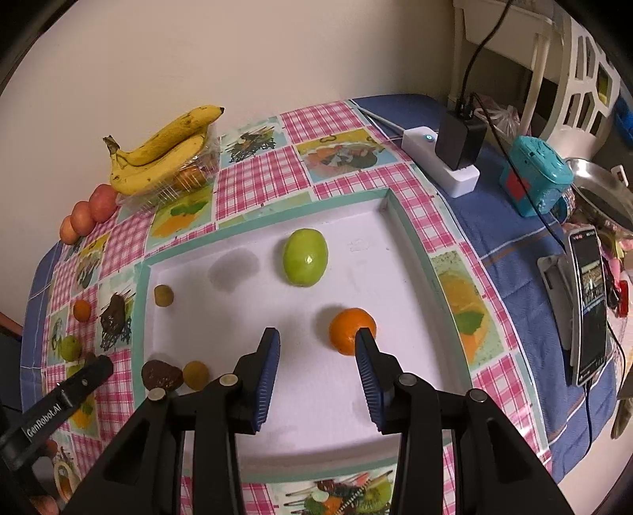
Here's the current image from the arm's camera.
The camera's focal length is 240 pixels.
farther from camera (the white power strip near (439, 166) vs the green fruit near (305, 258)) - the white power strip
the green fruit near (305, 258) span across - 3.7 cm
